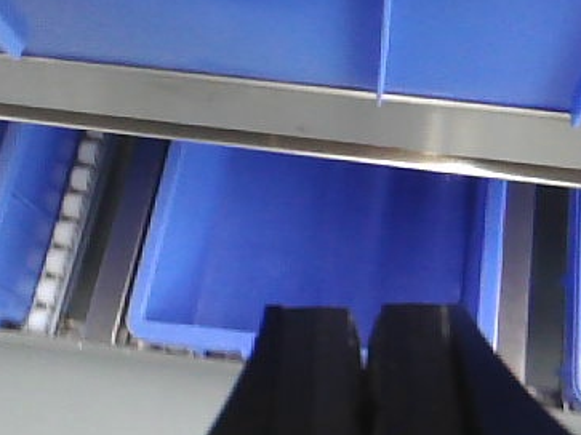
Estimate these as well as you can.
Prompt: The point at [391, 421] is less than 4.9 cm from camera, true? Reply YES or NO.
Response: NO

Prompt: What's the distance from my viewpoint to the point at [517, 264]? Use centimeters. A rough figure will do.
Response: It's 78 cm away.

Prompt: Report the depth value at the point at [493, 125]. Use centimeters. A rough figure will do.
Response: Maybe 40 cm.

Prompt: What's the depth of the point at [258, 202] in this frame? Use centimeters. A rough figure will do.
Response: It's about 101 cm away.

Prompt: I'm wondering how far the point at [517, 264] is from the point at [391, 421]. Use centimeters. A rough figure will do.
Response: Straight line: 72 cm.

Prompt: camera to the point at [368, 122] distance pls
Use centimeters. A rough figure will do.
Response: The point at [368, 122] sits about 40 cm away.

